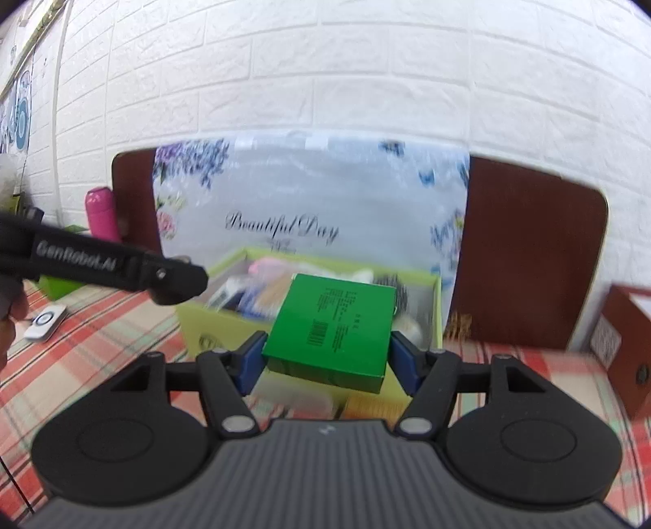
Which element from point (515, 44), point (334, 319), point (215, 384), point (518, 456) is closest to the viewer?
point (518, 456)

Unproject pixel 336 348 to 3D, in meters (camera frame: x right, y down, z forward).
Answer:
(0.005, 0.037, 0.127)

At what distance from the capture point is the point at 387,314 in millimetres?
140

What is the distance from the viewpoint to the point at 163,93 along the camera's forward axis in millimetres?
418

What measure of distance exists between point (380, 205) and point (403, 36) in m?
0.227

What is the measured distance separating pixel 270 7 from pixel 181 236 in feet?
1.308

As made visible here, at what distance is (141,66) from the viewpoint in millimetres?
410

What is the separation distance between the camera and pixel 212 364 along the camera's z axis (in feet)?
0.277

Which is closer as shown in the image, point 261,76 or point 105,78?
point 261,76

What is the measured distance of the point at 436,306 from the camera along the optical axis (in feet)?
0.982

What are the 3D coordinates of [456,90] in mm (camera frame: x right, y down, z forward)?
(159, -210, 301)

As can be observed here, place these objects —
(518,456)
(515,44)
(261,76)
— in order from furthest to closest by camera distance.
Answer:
1. (261,76)
2. (515,44)
3. (518,456)

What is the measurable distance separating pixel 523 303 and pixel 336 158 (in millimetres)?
311

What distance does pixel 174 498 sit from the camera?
33 millimetres

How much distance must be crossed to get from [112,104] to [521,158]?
748 millimetres

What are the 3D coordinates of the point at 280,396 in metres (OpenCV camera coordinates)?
(-0.046, 0.135, 0.282)

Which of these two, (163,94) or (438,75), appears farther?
(163,94)

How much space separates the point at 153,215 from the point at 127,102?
25.3 centimetres

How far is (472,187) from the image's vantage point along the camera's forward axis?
318 millimetres

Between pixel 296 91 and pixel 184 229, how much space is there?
28.2 cm

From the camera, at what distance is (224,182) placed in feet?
1.349

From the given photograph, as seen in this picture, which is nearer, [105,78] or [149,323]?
[149,323]

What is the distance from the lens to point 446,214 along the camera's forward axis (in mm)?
338
